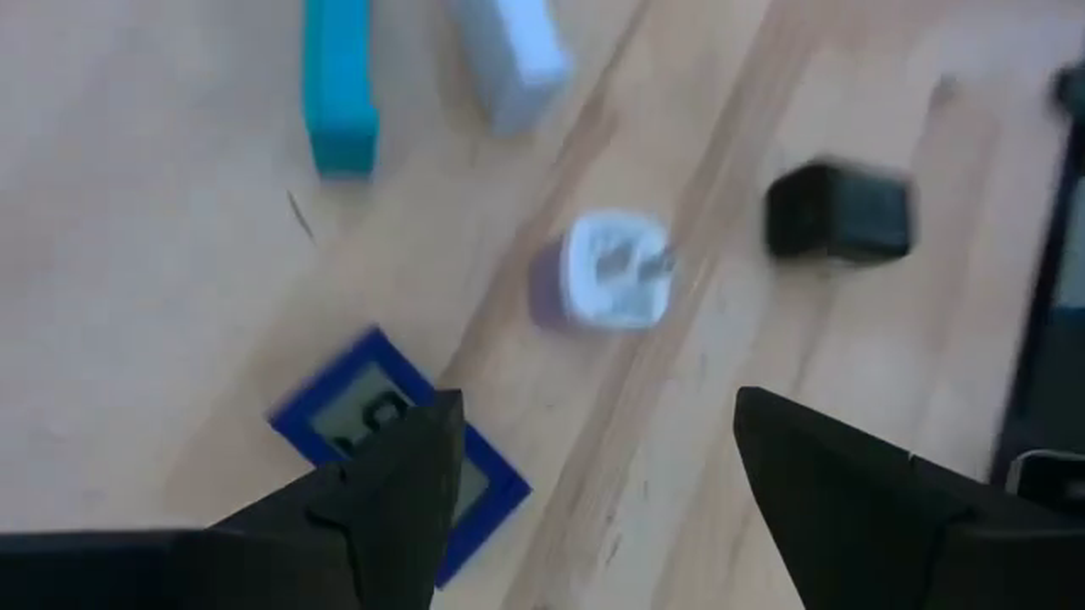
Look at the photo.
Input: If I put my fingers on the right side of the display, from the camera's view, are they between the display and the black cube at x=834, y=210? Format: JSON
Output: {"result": "yes"}
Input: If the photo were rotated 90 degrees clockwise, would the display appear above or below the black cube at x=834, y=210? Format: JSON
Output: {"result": "above"}
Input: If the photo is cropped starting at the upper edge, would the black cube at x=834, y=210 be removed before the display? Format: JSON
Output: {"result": "yes"}
